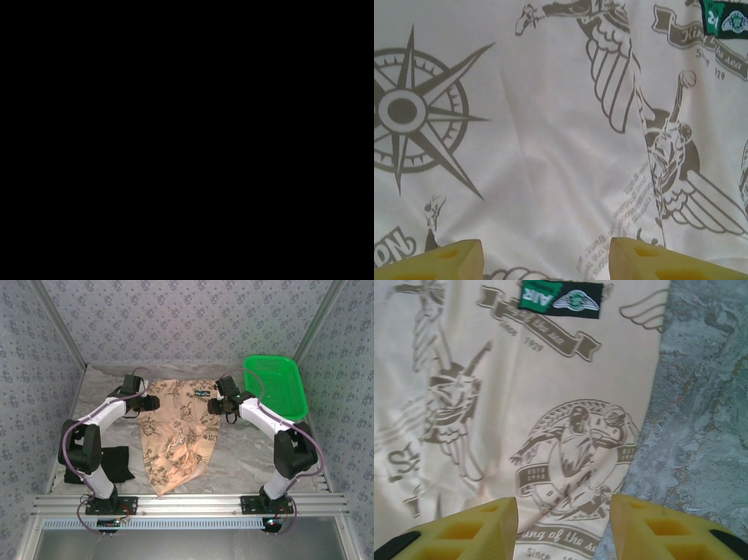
Question: Compute the lateral displacement of the spiky compass star at 404,108 from the center of the fingertips. [centimeters] Reply in plain English.
Answer: Roughly 7.9 cm to the left for the spiky compass star at 404,108.

Question: How far does the hand need to go straight ahead to be even with the spiky compass star at 404,108, in centimeters? Reply in plain English.
Answer: 9.0 cm more.

